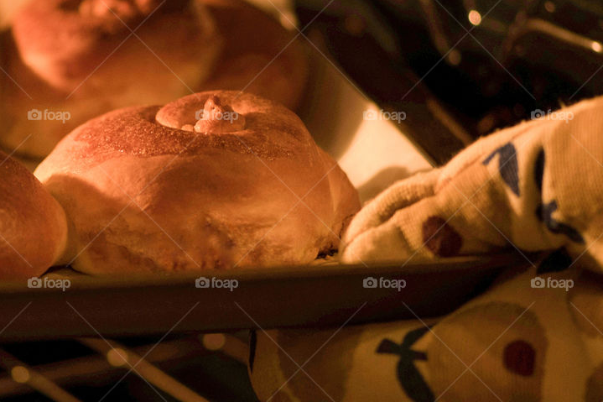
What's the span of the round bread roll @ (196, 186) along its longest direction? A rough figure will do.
11 cm.

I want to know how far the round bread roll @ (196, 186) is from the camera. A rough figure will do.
37 cm.

